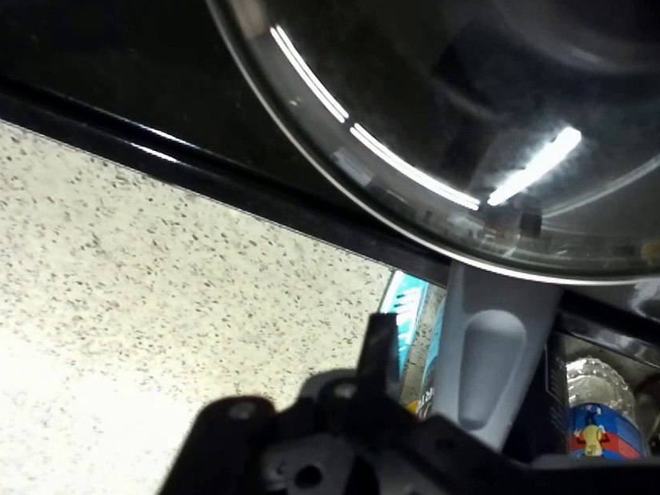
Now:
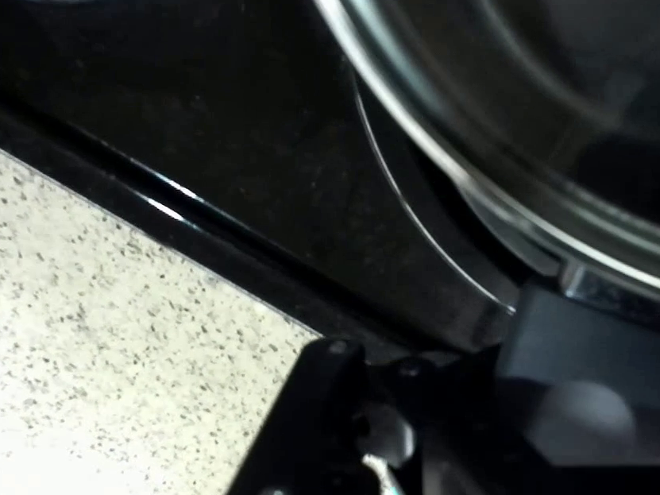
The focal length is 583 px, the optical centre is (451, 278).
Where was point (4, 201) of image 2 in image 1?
[9, 158]
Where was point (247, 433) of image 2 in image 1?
[251, 315]
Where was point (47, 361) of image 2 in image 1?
[80, 284]
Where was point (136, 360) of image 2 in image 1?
[149, 271]
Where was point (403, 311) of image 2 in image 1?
[332, 194]
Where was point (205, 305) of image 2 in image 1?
[190, 217]
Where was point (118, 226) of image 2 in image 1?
[105, 164]
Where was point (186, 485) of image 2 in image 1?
[215, 363]
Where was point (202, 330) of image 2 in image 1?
[194, 238]
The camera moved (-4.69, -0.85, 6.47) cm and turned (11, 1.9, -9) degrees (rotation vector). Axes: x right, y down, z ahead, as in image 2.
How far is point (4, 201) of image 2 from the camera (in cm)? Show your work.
In image 1: (9, 158)
Lens distortion: small
With the camera's turn undone = (9, 158) rotated by (-11, -1.9, 9) degrees = (8, 201)
Disparity in x = 8 - 4 = 4 px, too small to triangulate
Depth by eye: about 29.4 cm
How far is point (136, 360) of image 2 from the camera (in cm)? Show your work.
In image 1: (149, 271)
Lens distortion: small
With the camera's turn undone = (149, 271) rotated by (-11, -1.9, 9) degrees = (117, 334)
Disparity in y = 334 - 360 = -26 px
Pixels from centre = 334 - 278 = 56 px
Depth = (focal length * move down - pixels from centre * move ahead) / disparity = (583 * (-0.85) - 56 * 6.47) / (-26) = (-495.55 - 362.32) / (-26) = -857.87 / (-26) = 33.0 cm
